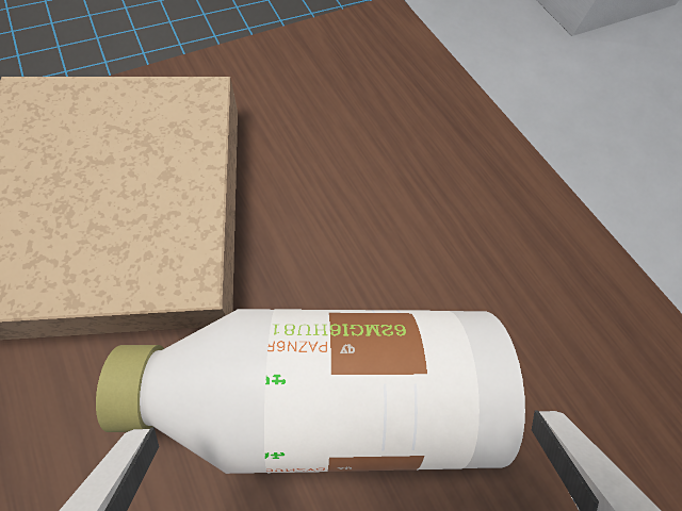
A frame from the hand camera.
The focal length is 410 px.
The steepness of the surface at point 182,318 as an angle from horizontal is 90°.
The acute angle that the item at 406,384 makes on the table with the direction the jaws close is 1°.
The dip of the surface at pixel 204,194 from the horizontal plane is 0°.
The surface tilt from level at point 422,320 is 45°.
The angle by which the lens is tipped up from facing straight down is 25°.
